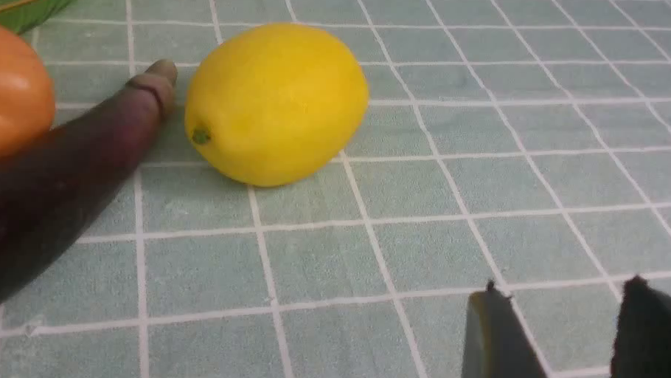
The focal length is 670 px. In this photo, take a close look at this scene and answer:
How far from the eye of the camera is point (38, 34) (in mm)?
347

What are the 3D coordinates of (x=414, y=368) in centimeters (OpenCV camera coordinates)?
(2.8, 6.4, 24.1)

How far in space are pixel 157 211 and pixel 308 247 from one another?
6.4cm

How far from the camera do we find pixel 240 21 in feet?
1.269

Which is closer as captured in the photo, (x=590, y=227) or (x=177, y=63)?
(x=590, y=227)

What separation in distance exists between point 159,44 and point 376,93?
12.0 centimetres

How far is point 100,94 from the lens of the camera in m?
0.320

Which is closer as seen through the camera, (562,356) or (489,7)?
(562,356)

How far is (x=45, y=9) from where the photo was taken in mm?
337

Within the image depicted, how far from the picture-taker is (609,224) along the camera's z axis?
313 millimetres

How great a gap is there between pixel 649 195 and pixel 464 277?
119 mm

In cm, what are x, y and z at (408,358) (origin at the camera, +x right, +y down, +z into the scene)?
(2.6, 6.1, 24.3)

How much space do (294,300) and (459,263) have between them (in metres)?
0.073

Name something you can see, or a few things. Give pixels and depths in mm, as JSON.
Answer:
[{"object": "table", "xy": [481, 85], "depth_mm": 380}]

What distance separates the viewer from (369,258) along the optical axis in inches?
10.77

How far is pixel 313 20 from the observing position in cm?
40.1

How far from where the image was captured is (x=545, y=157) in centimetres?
34.1

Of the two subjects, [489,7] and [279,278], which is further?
[489,7]
